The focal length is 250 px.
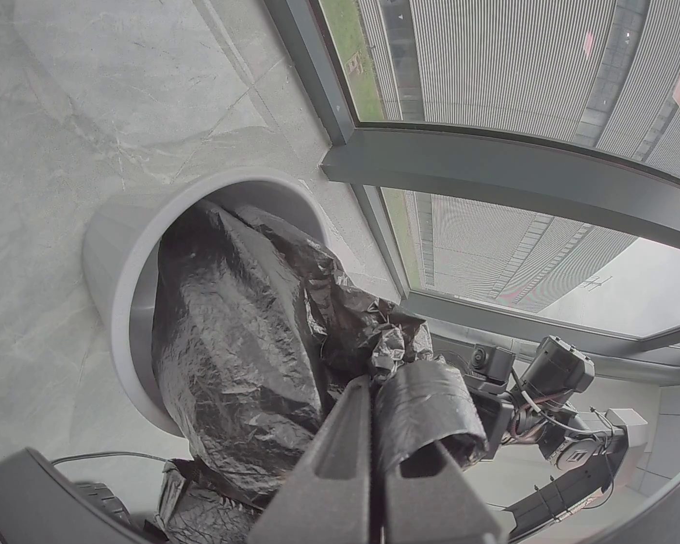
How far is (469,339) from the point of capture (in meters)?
1.708

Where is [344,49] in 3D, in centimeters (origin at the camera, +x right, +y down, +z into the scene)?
(-0.4, -44.3, 39.3)

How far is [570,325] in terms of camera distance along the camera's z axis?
3.899 feet

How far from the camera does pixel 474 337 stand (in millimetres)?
1693

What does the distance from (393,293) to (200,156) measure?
137.3cm

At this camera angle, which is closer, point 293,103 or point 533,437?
point 533,437

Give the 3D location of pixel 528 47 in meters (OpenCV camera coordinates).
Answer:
(0.294, -0.359, 0.238)

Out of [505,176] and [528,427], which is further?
[505,176]

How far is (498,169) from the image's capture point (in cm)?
41.4

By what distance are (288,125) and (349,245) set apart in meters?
0.469

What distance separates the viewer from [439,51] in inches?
12.75

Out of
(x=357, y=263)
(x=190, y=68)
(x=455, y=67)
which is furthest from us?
(x=357, y=263)

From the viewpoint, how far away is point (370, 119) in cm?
55.0

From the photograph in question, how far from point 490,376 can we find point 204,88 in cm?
49.3

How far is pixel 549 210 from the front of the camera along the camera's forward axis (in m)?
0.398

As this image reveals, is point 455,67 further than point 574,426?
Yes

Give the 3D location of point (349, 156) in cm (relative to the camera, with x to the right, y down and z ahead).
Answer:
(1.9, -27.0, 55.1)

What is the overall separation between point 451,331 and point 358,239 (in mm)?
1277

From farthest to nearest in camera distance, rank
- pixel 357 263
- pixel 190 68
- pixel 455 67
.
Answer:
1. pixel 357 263
2. pixel 455 67
3. pixel 190 68

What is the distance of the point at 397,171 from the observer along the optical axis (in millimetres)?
495

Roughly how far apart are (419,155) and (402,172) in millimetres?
56

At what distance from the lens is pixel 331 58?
417 millimetres

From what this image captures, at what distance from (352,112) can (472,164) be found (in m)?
0.312
